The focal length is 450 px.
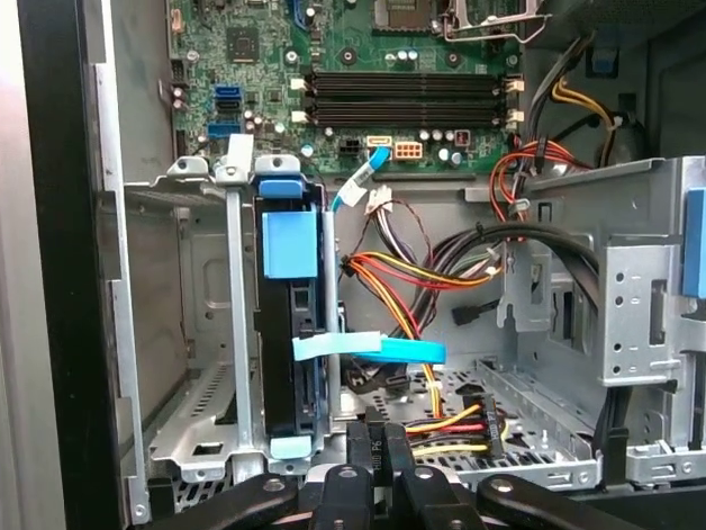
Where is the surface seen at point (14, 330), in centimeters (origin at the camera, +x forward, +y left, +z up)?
(31.6, 24.5, -4.7)

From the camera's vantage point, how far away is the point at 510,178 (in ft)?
1.052

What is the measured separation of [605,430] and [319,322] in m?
0.144

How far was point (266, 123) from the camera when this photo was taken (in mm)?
303

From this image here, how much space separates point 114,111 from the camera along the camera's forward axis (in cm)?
15.5

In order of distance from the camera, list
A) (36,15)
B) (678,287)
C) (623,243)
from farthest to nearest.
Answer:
(623,243) → (678,287) → (36,15)

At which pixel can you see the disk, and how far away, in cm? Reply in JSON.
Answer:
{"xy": [291, 334], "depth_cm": 18.2}

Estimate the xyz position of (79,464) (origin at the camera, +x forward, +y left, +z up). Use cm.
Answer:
(15.6, 9.8, -7.1)

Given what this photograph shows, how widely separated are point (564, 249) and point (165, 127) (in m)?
0.257

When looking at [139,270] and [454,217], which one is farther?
[454,217]

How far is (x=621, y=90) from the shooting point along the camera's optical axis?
1.111ft

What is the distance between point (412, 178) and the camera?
32.6 centimetres

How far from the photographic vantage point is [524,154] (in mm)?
293

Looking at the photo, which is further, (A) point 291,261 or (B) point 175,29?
(B) point 175,29

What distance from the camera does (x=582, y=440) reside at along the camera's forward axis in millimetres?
204

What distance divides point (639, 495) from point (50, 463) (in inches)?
14.84

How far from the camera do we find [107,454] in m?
0.158

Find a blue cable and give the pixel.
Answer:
[374,350]

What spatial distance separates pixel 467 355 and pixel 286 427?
202 mm
